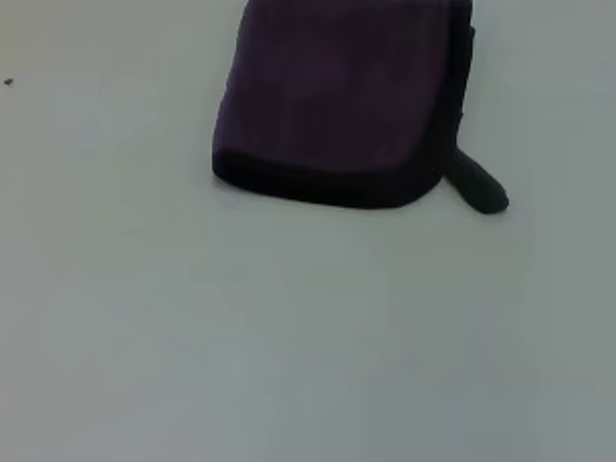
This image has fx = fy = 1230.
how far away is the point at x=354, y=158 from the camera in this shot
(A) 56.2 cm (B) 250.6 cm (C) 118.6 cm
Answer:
A
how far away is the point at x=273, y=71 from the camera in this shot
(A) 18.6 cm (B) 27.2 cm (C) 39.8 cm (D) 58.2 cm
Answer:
D
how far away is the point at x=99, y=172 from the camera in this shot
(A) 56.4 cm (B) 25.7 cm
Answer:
A
